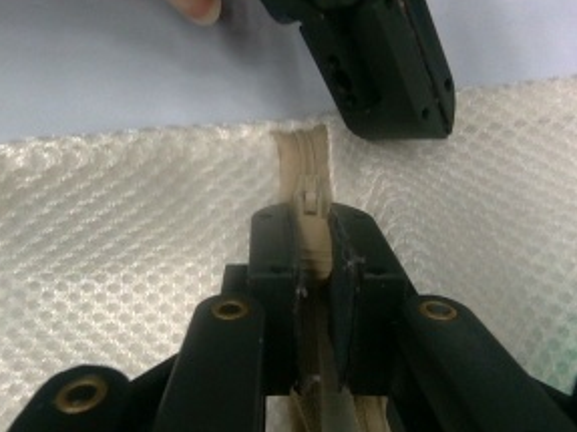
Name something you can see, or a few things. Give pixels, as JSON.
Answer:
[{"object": "mesh", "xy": [89, 232]}]

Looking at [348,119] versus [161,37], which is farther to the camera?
[161,37]

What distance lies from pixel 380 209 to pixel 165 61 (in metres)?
0.083

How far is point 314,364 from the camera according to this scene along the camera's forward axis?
0.287 feet

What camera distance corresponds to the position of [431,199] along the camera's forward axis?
0.403ft

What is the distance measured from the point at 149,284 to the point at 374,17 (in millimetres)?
83

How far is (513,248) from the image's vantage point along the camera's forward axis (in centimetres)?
11.8

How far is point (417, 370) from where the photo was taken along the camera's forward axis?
0.203ft

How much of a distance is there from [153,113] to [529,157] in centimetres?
11.0

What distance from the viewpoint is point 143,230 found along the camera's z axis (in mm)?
117

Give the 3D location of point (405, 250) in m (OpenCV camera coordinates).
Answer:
(0.031, 0.009, 0.118)

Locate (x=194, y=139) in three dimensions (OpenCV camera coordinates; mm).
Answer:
(-27, -22, 126)

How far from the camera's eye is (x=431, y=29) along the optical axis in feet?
0.329

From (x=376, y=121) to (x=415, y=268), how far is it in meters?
0.040

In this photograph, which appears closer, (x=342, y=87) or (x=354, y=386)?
(x=354, y=386)

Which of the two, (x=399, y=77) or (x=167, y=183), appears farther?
(x=167, y=183)

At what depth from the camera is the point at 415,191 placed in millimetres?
124

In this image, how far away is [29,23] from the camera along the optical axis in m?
0.143
